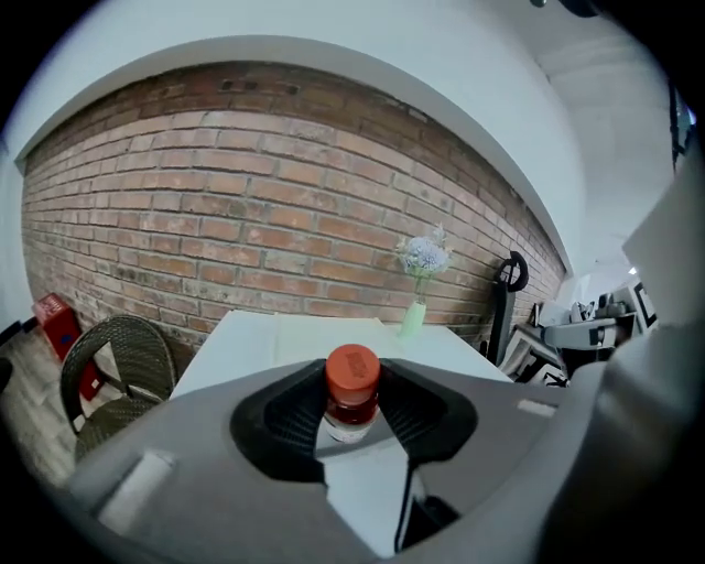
**Question:** Could you estimate how far point <215, 201> is from the camera? Tell me briefly.
**Answer:** Close to 32.7 cm.

**Question:** How much is the distance from point <481, 314> to point <207, 242>? Tell me briefly.
**Answer:** ~116.1 cm

**Question:** quick q: point <481, 314> farther from cam than point <358, 326>? (yes/no)
**Answer:** yes

